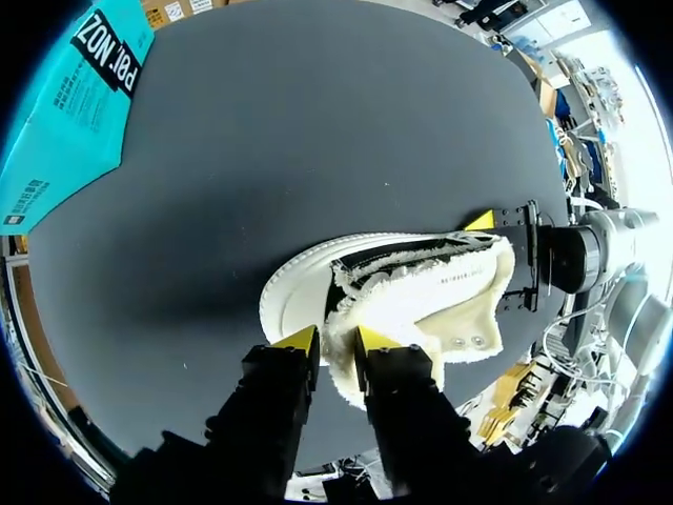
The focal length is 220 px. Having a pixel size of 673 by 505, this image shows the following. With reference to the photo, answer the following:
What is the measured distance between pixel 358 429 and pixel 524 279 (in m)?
0.344

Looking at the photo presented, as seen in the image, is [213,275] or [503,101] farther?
[503,101]

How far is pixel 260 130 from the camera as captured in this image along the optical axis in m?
0.172

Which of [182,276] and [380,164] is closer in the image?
[182,276]

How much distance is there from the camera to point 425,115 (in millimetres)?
211

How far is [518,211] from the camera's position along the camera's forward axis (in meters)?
0.188

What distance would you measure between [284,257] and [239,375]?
0.425ft

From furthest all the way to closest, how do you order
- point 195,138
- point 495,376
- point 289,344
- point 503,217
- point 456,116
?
point 495,376 → point 456,116 → point 503,217 → point 195,138 → point 289,344

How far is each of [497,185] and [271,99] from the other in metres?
0.301

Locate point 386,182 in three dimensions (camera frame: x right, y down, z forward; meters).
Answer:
(0.046, -0.062, 0.203)

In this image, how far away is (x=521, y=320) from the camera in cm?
28.3

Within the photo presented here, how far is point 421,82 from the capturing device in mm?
209

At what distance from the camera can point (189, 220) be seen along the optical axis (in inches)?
6.36

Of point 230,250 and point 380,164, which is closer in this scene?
point 230,250

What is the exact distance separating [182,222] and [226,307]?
0.085 meters

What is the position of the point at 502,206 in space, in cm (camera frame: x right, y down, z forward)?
(23.1, -5.7, 24.8)

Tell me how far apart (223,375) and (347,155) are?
246 mm

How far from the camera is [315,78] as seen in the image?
0.592 ft

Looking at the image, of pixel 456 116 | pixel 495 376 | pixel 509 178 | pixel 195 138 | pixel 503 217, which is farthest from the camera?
pixel 495 376

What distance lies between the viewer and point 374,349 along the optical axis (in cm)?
8.6

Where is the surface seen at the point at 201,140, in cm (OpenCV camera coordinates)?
(-12.6, -9.8, 15.9)

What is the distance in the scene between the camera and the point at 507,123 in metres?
0.255

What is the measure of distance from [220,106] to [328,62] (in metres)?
0.125
